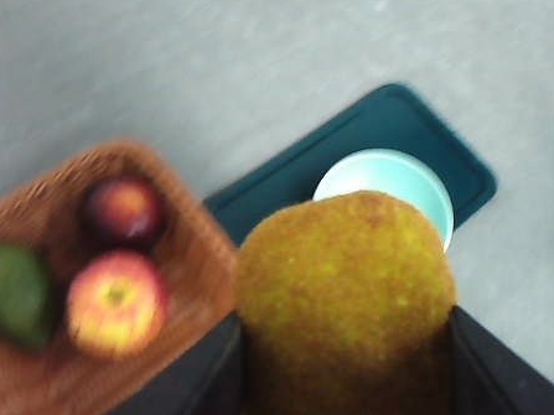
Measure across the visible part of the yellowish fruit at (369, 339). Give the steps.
Real size ≈ 4.0 cm
Edges: (246, 341), (447, 338)
Apparent size = √((447 − 246)² + (341 − 338)²) = 201 px
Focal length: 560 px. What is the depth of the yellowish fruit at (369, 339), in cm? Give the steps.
Distance from the camera = focal length × real size / apparent size = 560 × 4.0 / 201 = 11.1 cm
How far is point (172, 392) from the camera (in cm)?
8.8
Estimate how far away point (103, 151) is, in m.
0.450
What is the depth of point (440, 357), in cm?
11.0
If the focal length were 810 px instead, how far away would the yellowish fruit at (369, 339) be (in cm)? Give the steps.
Distance from the camera = focal length × real size / apparent size = 810 × 4.0 / 201 = 16.1 cm
